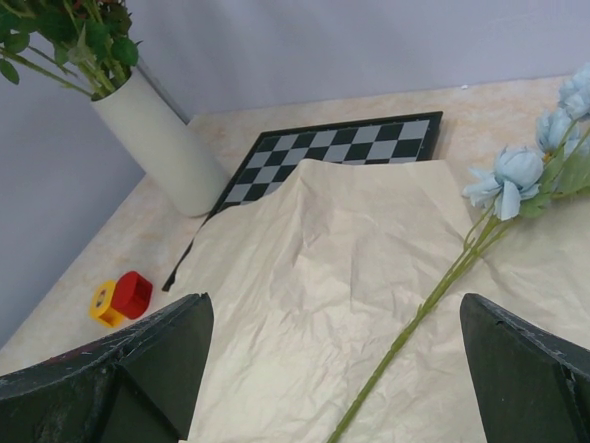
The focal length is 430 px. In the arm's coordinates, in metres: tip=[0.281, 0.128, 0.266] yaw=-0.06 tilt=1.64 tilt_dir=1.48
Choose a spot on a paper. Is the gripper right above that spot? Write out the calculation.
Paper: at (318, 262)
Where the gripper would land: below the image
Offset right in the image ≈ -0.104 m
Offset up in the image ≈ 0.220 m
Image right, in the arm's axes = (cos(yaw), sin(yaw)) = (cos(-0.06), sin(-0.06)) = (0.998, -0.060)
Image up, in the arm's axes = (-sin(yaw), cos(yaw)) = (0.060, 0.998)
Move = offset right · image right + offset up · image up = -0.104 · (0.998, -0.060) + 0.220 · (0.060, 0.998) = (-0.091, 0.226) m
New position = tip + move = (0.281, 0.128) + (-0.091, 0.226) = (0.190, 0.354) m
Length of the move = √((-0.091)² + 0.226²) = 0.244 m
Lined up (within 0.02 m)? 0.244 ≥ 0.02, so no
